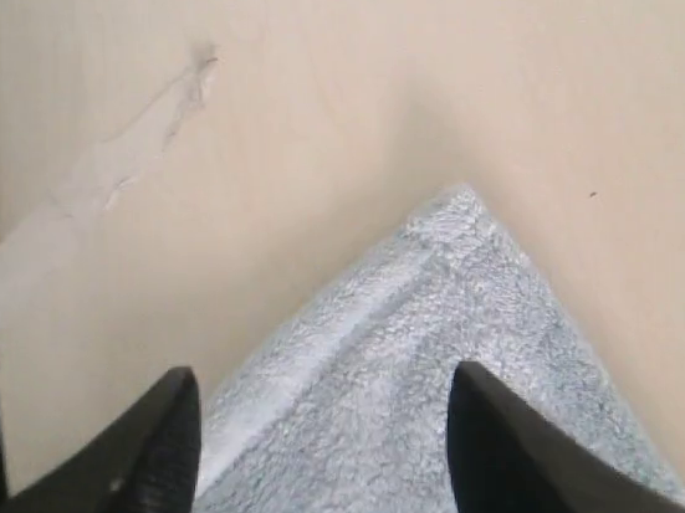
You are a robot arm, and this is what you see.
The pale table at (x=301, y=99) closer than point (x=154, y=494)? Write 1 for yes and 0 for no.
0

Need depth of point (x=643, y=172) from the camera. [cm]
19.8 centimeters.

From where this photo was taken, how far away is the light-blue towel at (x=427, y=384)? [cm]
18.2 centimeters.

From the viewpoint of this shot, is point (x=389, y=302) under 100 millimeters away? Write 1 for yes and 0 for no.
0

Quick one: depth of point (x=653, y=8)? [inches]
8.4 inches.

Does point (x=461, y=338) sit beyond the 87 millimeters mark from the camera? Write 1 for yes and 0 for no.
1

